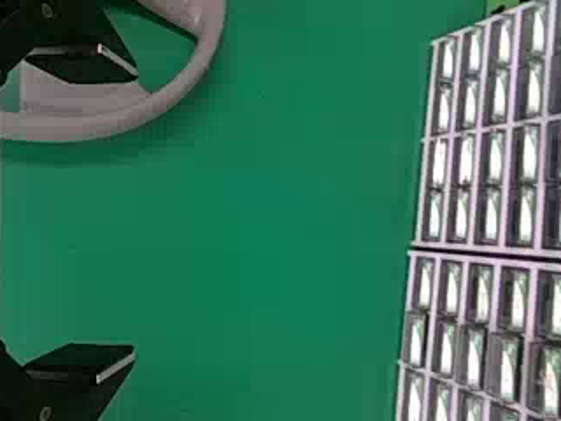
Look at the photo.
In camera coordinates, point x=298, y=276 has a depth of 18.7 in.
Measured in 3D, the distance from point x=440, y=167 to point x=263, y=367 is 14.3 in.
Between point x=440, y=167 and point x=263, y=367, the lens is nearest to point x=263, y=367.
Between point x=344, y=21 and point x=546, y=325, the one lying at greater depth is point x=344, y=21.
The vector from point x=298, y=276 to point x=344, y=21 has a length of 13.4 in.
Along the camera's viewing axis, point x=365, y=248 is 20.4 in out.
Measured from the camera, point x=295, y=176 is 18.7 in away.
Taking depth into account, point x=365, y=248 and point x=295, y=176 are 5.7 in apart.
